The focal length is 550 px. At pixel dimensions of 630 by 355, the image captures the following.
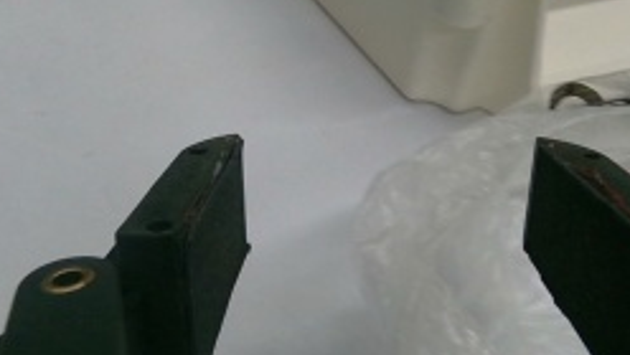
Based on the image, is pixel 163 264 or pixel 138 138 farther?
pixel 138 138

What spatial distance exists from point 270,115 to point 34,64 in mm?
107

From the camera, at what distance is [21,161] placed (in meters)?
0.206

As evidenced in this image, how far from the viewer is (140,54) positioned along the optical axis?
0.253m

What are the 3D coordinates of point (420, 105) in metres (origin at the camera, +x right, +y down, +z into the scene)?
(0.048, -0.033, 0.246)

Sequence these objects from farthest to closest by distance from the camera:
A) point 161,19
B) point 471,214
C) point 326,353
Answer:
point 161,19
point 471,214
point 326,353

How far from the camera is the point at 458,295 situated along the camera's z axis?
180 mm

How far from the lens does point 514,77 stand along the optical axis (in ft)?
0.700

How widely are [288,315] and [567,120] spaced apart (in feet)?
0.392

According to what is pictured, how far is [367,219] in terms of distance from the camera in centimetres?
19.8

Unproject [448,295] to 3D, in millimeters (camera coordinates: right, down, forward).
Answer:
(43, 38, 179)

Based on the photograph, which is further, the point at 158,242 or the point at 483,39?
the point at 483,39

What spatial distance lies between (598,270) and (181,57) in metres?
0.217

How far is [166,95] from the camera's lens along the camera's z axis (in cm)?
23.6

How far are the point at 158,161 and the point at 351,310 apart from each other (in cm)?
9.2

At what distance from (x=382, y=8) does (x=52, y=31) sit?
155 mm

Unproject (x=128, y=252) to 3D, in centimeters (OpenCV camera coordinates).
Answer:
(-2.2, 0.9, 6.8)

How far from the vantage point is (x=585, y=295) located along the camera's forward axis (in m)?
0.079

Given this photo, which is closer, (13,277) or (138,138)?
(13,277)

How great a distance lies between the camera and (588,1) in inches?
12.96

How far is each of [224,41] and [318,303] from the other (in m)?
0.144

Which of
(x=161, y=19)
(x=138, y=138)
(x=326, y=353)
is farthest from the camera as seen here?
(x=161, y=19)

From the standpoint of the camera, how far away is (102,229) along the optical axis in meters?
0.188
